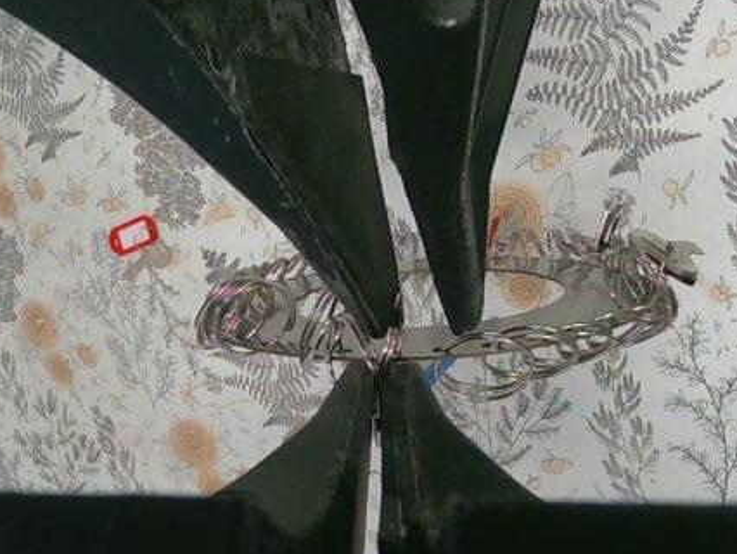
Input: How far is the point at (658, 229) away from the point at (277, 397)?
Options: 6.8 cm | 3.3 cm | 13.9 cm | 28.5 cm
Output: 28.5 cm
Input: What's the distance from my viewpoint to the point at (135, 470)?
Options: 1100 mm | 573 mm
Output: 573 mm
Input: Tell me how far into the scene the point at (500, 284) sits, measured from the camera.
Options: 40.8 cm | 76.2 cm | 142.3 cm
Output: 40.8 cm
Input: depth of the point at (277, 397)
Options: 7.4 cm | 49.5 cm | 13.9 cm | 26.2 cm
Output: 49.5 cm
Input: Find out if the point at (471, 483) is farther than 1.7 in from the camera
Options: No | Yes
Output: Yes
